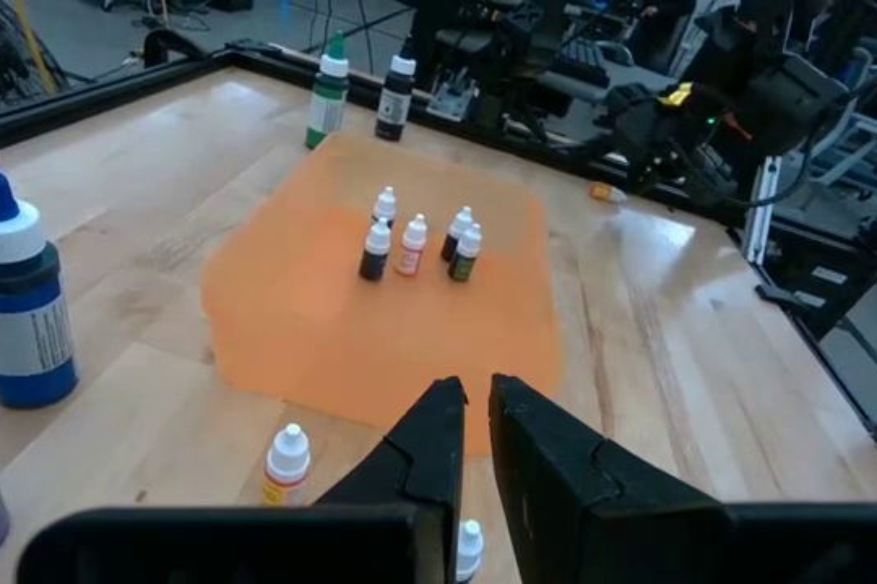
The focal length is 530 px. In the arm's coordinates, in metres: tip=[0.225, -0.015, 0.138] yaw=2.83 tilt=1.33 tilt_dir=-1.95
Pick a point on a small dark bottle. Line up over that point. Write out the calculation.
Small dark bottle: at (377, 242)
Going straight down, the gripper lands: below the image
Offset right in the image ≈ -0.014 m
Offset up in the image ≈ 0.256 m
Image right, in the arm's axes = (cos(yaw), sin(yaw)) = (cos(2.83), sin(2.83)) = (-0.952, 0.307)
Image up, in the arm's axes = (-sin(yaw), cos(yaw)) = (-0.307, -0.952)
Move = offset right × image right + offset up × image up = -0.014 × (-0.952, 0.307) + 0.256 × (-0.307, -0.952) = (-0.065, -0.248) m
New position = tip + move = (0.225, -0.015) + (-0.065, -0.248) = (0.160, -0.263) m
Length of the move = √((-0.065)² + (-0.248)²) = 0.256 m
Already lined up (within 0.02 m)? 0.256 ≥ 0.02, so no
